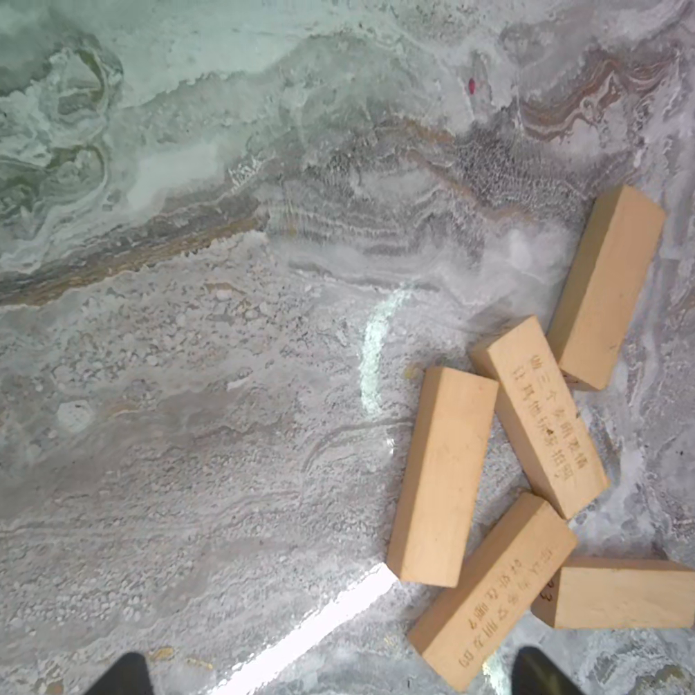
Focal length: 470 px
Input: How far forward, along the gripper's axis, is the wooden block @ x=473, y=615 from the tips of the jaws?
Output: 6.3 cm
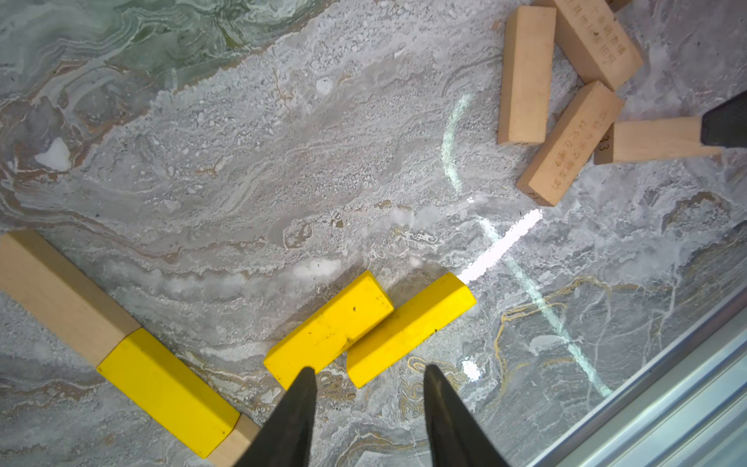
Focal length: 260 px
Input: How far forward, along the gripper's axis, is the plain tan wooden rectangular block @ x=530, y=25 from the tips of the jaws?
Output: 13.2 cm
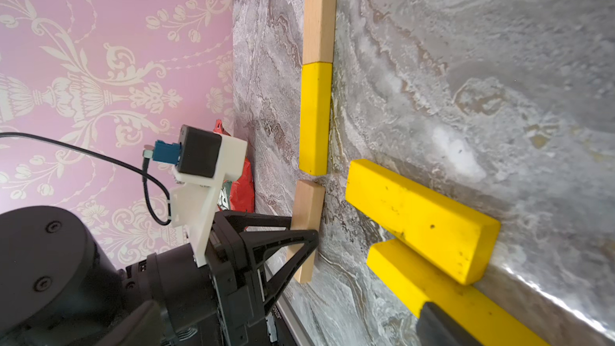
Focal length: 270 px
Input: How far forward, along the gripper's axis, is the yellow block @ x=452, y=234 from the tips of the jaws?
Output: 3.6 cm
